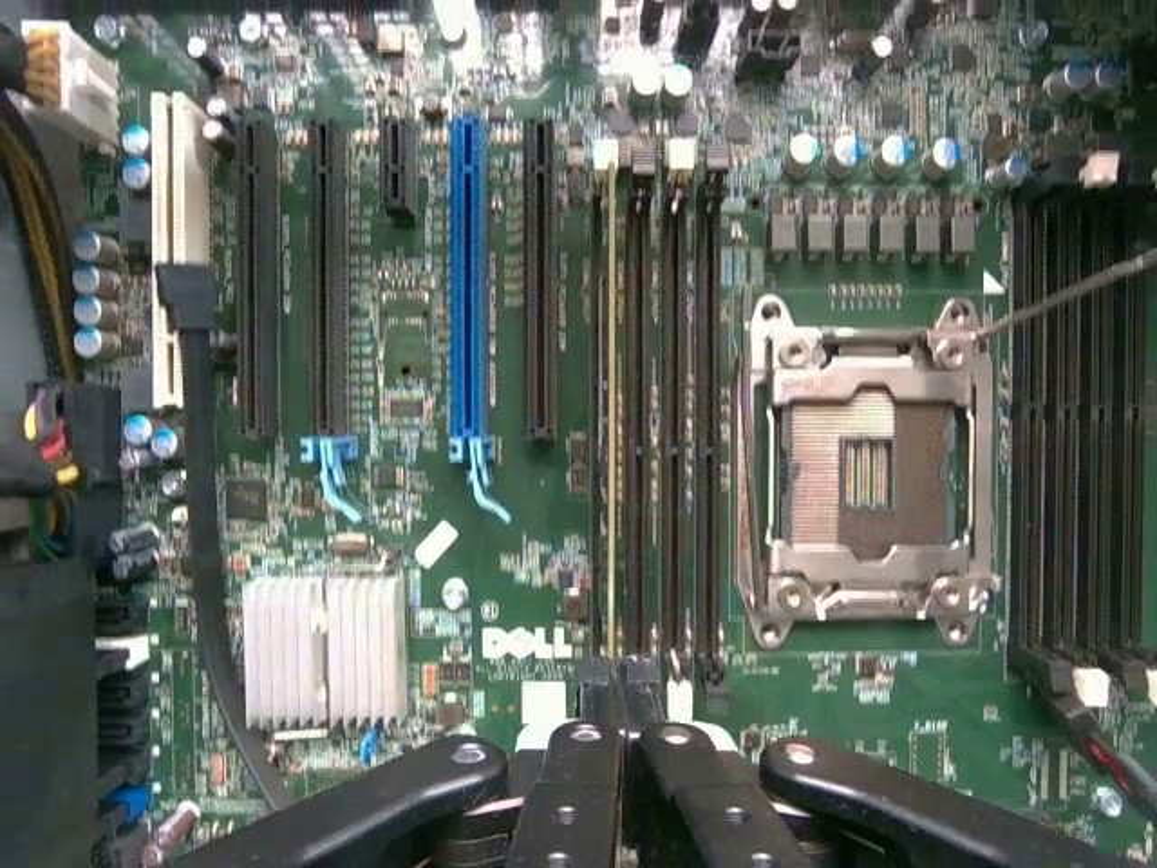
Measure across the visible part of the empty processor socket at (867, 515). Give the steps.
Physical size ~ 8.4 cm
Edges: (867, 330), (867, 619)
Apparent size = 619 - 330 = 289 px
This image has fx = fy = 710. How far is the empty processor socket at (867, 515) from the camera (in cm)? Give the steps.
Depth = focal length * physical size / apparent size = 710 * 8.4 / 289 = 20.6 cm
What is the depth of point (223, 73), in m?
0.206
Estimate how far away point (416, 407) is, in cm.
20.8
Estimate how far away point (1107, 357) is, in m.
0.208
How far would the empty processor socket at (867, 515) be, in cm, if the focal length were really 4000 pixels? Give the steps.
Depth = focal length * physical size / apparent size = 4000 * 8.4 / 289 = 116.3 cm
